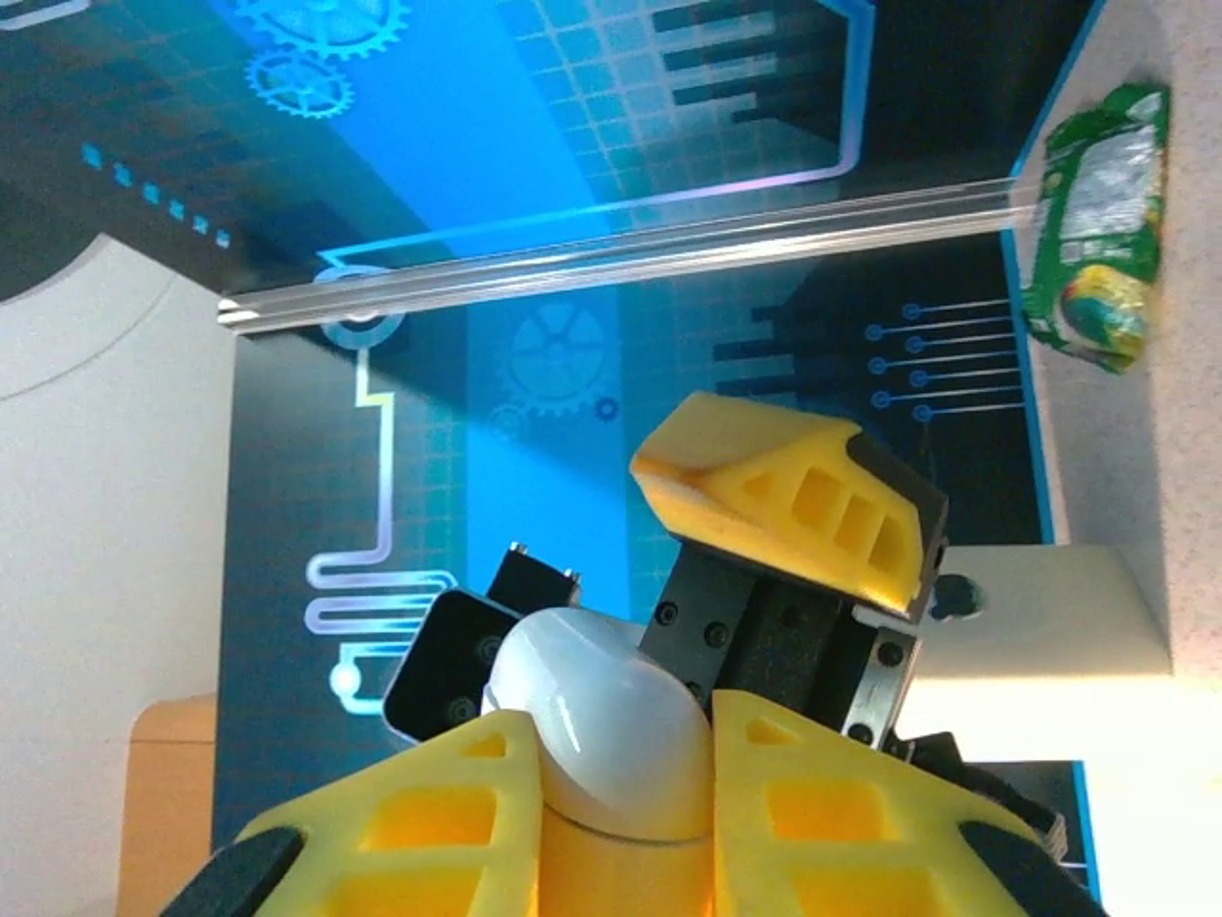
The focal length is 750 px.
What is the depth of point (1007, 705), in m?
0.486
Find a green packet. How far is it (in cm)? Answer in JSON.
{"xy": [1089, 295], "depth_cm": 46.6}
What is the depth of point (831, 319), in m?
0.811
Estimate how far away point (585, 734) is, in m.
0.080
